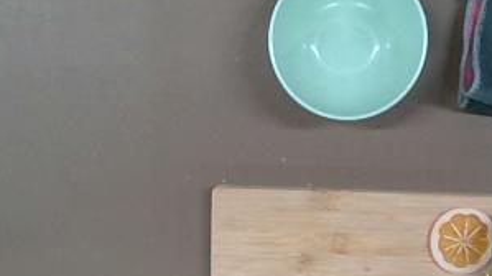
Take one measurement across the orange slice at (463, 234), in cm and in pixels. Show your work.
Physical size ≈ 5.7 cm
Edges: (463, 207), (463, 273)
Apparent size = 273 − 207 = 66 px
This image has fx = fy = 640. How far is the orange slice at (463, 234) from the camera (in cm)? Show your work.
Distance from the camera = focal length × physical size ÷ apparent size = 640 × 5.7 ÷ 66 = 55.3 cm
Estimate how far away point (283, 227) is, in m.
0.549
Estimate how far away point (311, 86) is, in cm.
51.7
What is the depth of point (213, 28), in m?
0.537
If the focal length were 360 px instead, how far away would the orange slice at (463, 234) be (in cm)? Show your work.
Distance from the camera = focal length × physical size ÷ apparent size = 360 × 5.7 ÷ 66 = 31.1 cm
